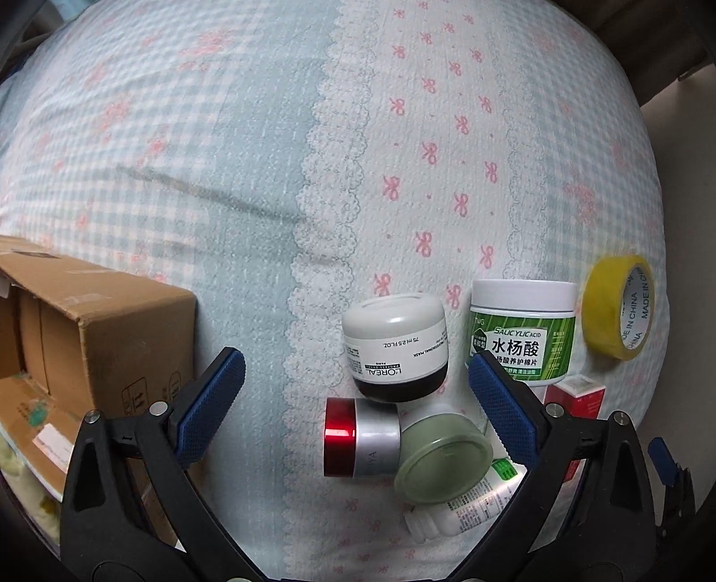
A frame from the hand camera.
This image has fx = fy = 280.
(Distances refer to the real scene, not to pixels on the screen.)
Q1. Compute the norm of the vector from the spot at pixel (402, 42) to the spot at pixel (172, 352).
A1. 27.4 centimeters.

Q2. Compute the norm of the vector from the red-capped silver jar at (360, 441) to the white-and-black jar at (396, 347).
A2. 5.5 centimeters.

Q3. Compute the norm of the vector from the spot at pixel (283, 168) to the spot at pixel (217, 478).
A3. 24.0 centimeters.

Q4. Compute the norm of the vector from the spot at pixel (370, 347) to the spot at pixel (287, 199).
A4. 9.8 centimeters.

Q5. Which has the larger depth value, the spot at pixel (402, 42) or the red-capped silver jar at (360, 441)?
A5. The spot at pixel (402, 42).

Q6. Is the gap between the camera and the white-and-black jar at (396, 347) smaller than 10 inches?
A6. Yes.

